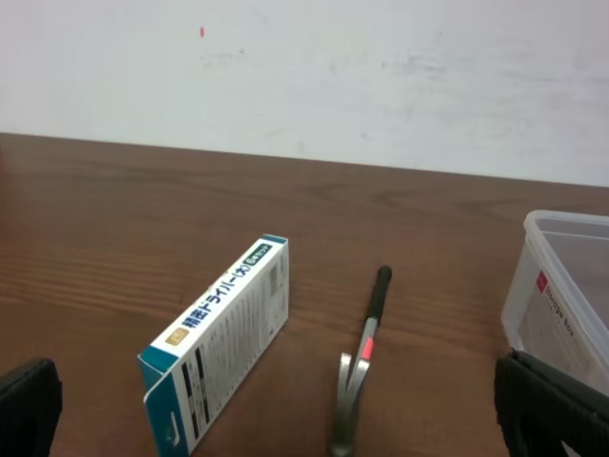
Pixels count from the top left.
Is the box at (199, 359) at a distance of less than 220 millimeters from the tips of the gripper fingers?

Yep

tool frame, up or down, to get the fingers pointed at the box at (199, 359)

Down

